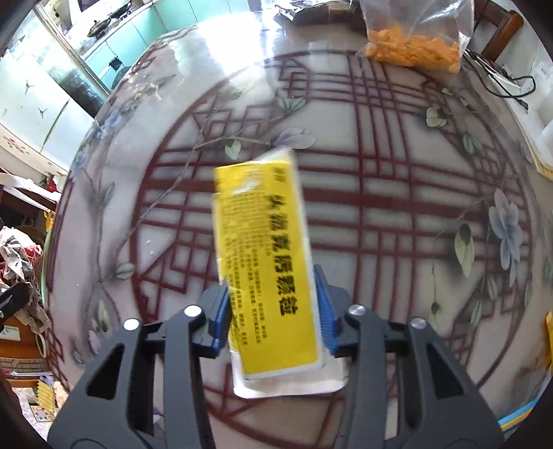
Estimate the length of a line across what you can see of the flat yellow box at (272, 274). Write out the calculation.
Physical size ≈ 4.9 cm
Endpoints: (219, 281), (319, 268)
Size in the image = √((319 - 219)² + (281 - 268)²) = 101 px
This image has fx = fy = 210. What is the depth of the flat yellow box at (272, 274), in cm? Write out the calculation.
Depth = focal length · physical size / size in the image = 210 · 4.9 / 101 = 10.2 cm
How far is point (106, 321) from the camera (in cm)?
14.4
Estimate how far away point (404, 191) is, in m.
0.142
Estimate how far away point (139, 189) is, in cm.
18.0
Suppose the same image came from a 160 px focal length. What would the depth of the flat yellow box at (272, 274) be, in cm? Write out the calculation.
Depth = focal length · physical size / size in the image = 160 · 4.9 / 101 = 7.8 cm
